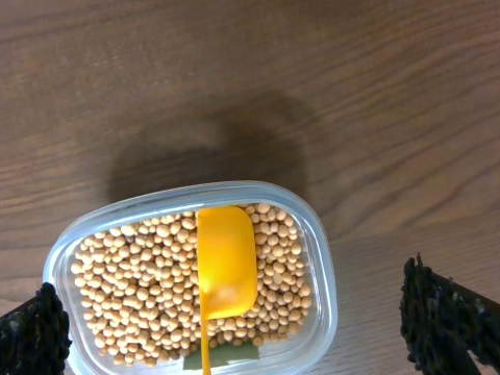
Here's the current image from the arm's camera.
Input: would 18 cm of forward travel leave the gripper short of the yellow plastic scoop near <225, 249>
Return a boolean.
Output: False
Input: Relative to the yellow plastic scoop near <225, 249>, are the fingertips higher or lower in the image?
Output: Lower
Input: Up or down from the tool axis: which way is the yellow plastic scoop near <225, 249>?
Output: Down
